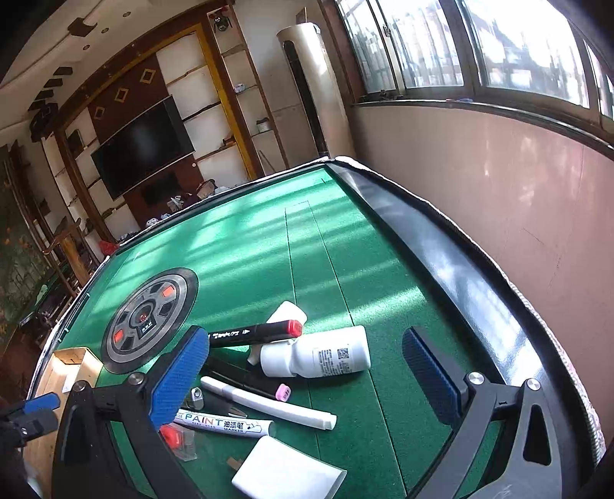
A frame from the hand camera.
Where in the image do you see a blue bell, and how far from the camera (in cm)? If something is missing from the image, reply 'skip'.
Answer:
skip
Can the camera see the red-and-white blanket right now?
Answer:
nope
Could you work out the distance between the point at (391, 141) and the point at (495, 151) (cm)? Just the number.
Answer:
89
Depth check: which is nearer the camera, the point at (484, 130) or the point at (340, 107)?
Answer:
point at (484, 130)
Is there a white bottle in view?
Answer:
yep
